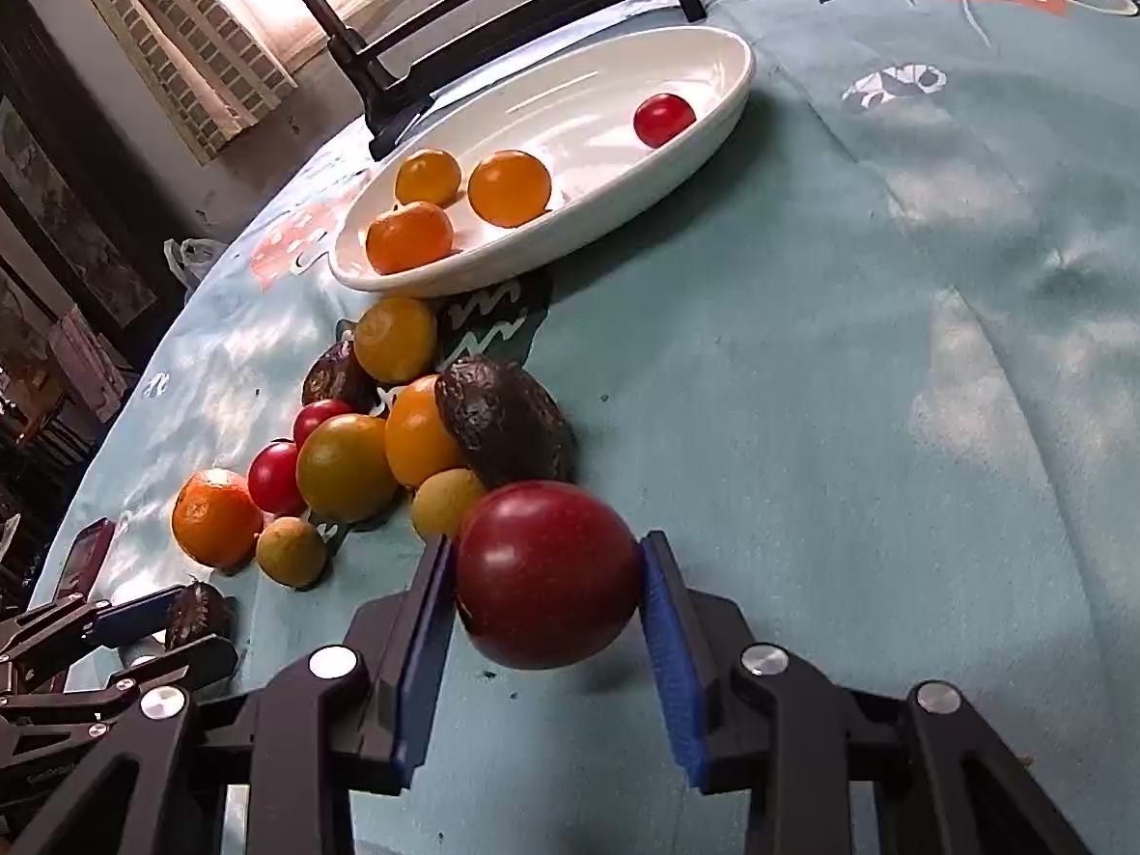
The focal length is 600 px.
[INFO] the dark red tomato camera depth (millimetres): 99
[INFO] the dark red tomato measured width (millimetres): 35
